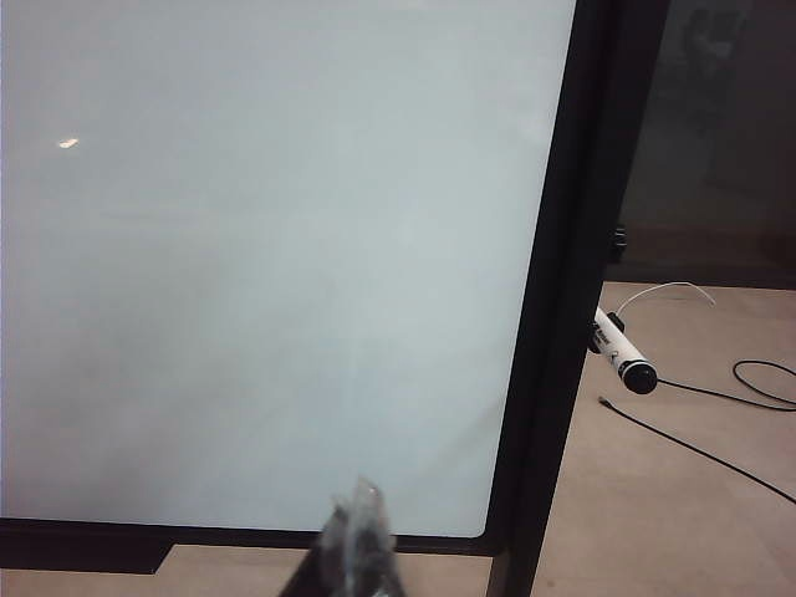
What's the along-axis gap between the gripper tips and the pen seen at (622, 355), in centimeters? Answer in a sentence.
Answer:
Along the tool axis, the pen seen at (622, 355) sits beyond the tool tip by 16.0 centimeters.
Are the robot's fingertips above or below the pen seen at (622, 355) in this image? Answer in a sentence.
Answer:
In the image, the robot's fingertips are below the pen seen at (622, 355).
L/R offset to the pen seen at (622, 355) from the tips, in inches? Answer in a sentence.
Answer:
The lateral move that lines the hand up with the pen seen at (622, 355) is 4.4 inches right.
